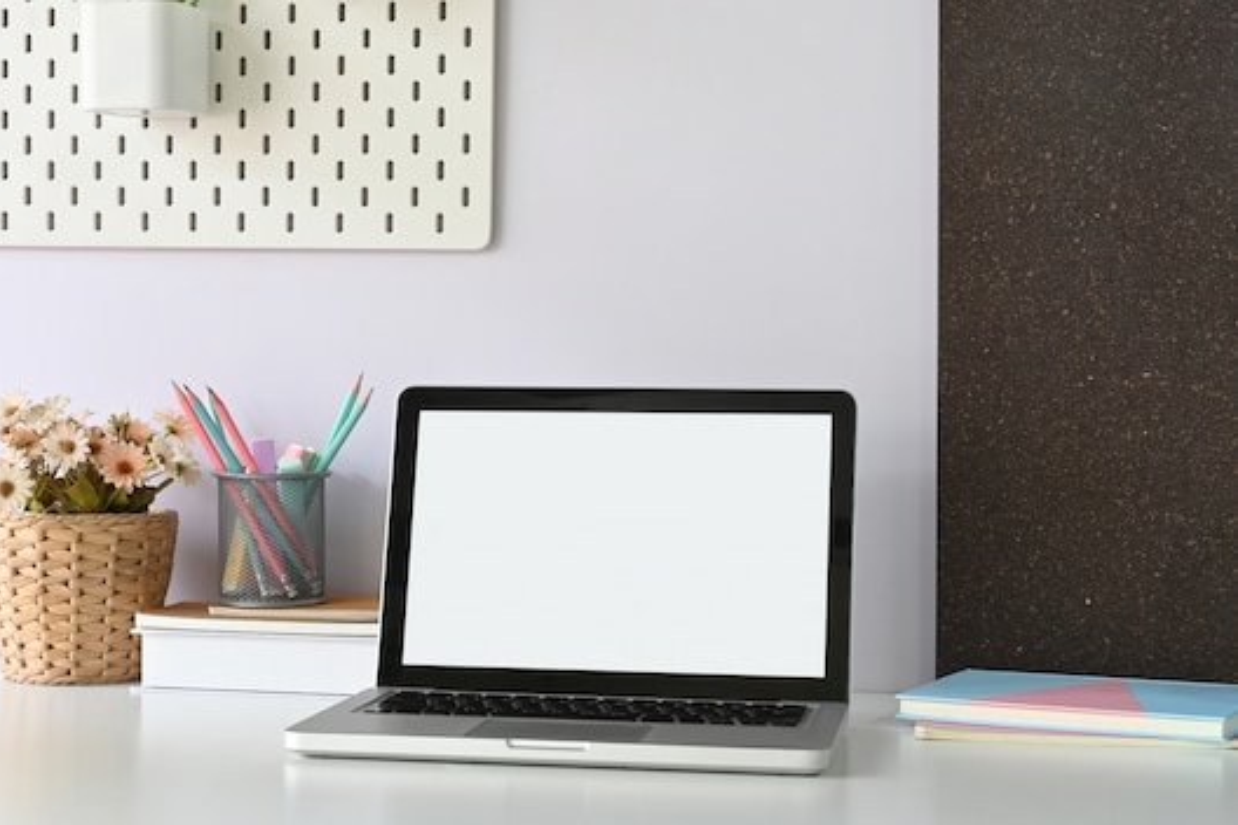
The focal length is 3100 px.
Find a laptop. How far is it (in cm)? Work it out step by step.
Location: (610, 580)
Edge pixels: (287, 730), (849, 542)
Size in pixels = √((849 − 287)² + (730 − 542)²) = 593 px
True size ≈ 38.3 cm
Distance from the camera = focal length × true size ÷ size in pixels = 3100 × 38.3 ÷ 593 = 200.2 cm
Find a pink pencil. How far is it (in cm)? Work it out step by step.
Location: (233, 491)
Edge pixels: (174, 383), (291, 591)
Size in pixels = √((291 − 174)² + (591 − 383)²) = 239 px
True size ≈ 16.3 cm
Distance from the camera = focal length × true size ÷ size in pixels = 3100 × 16.3 ÷ 239 = 211.4 cm
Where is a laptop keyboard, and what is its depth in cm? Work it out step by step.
Location: (589, 708)
Edge pixels: (369, 708), (805, 713)
Size in pixels = √((805 − 369)² + (713 − 708)²) = 436 px
True size ≈ 27.2 cm
Distance from the camera = focal length × true size ÷ size in pixels = 3100 × 27.2 ÷ 436 = 193.4 cm
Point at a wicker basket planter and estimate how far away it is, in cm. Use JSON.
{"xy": [73, 591], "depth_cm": 211.9}
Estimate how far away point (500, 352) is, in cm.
218.5
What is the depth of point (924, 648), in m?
2.13
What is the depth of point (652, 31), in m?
2.16
